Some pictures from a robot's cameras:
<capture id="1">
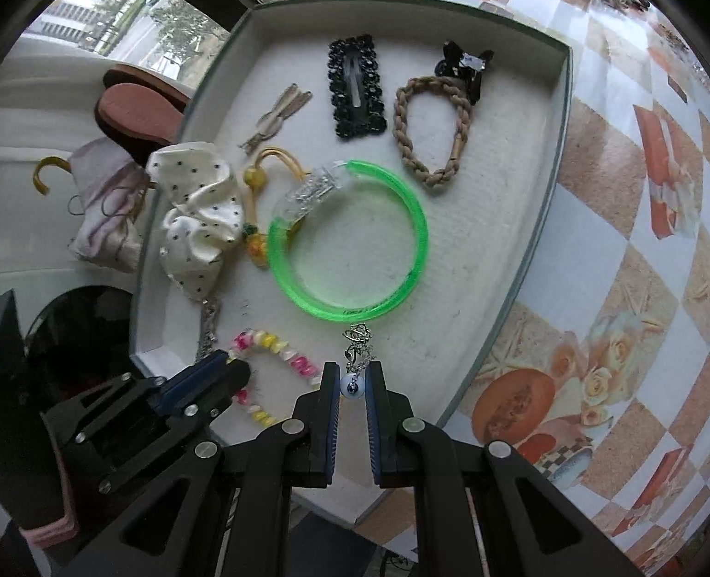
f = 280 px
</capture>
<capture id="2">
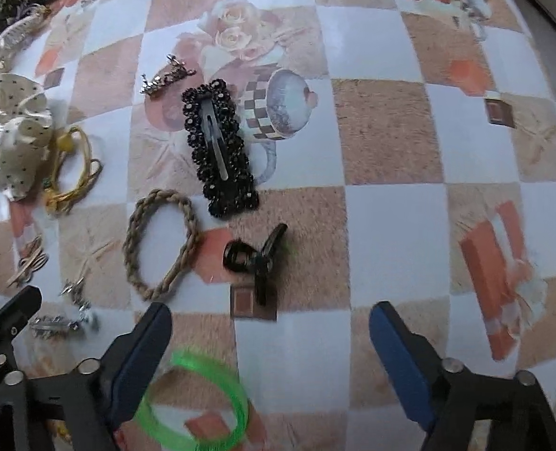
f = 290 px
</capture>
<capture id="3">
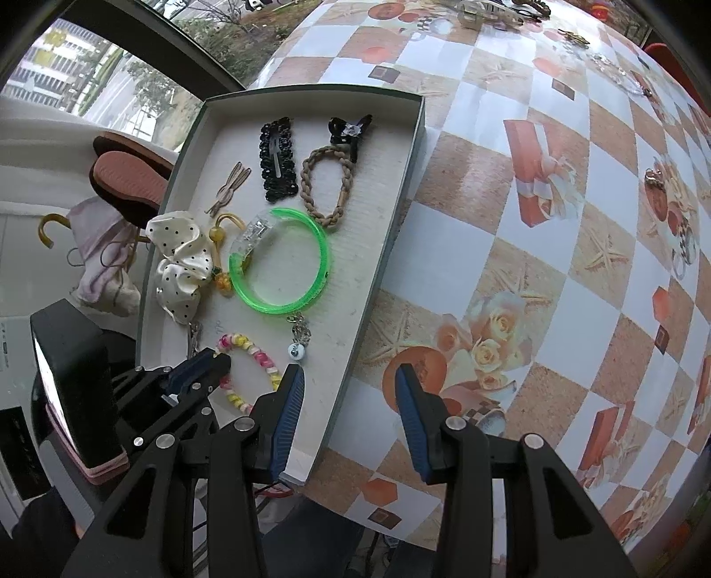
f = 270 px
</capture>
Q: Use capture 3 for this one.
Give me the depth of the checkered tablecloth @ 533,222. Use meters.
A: 0.155
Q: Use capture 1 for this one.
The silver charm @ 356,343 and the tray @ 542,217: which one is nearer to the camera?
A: tray
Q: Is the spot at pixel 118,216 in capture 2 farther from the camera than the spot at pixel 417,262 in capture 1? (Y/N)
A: Y
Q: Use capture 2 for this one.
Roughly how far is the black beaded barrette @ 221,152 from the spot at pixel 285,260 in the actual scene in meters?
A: 0.067
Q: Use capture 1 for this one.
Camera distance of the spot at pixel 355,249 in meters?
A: 0.141
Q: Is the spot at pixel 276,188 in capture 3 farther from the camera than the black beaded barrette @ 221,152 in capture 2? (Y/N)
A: Y
